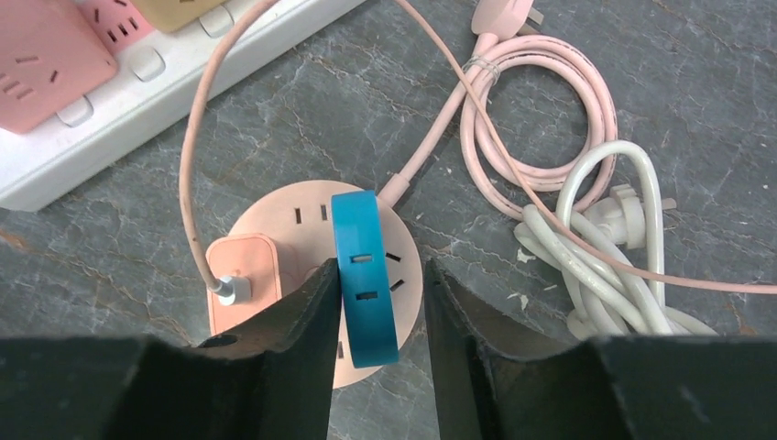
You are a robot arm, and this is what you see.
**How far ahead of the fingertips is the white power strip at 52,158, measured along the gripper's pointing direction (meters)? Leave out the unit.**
0.064

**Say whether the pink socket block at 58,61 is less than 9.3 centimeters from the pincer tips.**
no

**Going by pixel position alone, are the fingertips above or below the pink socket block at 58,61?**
below

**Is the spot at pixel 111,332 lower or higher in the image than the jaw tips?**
lower

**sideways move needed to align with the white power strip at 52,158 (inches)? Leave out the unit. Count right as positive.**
-6.4

